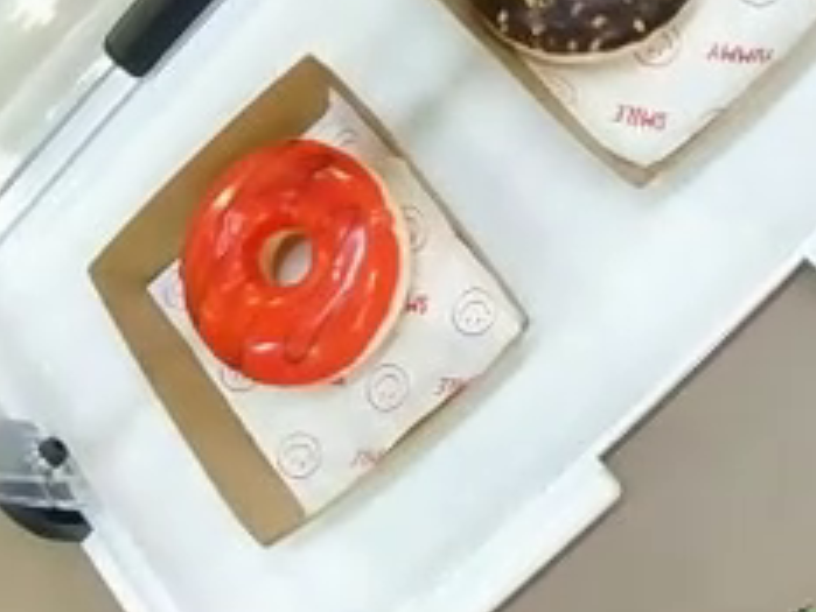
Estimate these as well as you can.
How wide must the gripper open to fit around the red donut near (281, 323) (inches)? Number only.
3.6
